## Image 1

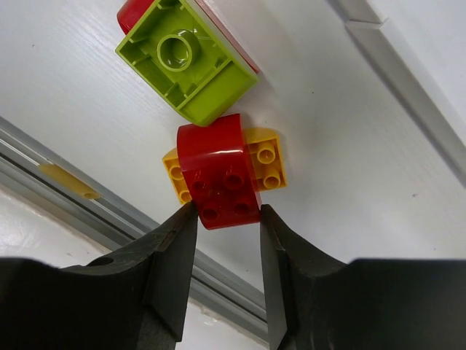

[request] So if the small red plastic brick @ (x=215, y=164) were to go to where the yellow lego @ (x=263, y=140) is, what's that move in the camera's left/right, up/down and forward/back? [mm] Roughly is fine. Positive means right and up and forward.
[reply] 22, 12, 13
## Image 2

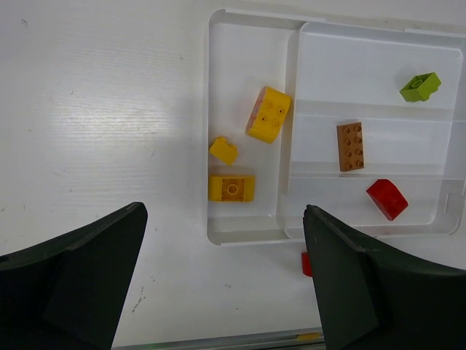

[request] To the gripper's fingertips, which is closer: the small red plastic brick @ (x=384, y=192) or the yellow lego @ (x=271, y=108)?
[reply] yellow lego
